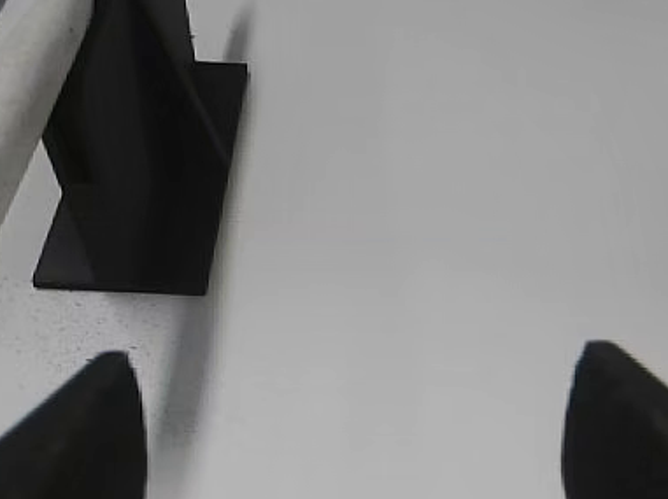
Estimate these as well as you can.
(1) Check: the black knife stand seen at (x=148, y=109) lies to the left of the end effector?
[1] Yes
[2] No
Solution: 1
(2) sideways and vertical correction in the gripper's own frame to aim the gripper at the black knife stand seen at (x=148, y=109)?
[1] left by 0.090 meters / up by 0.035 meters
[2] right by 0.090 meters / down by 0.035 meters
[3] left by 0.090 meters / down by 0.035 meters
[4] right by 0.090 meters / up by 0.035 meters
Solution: 3
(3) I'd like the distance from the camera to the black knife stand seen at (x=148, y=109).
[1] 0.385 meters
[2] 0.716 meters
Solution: 1
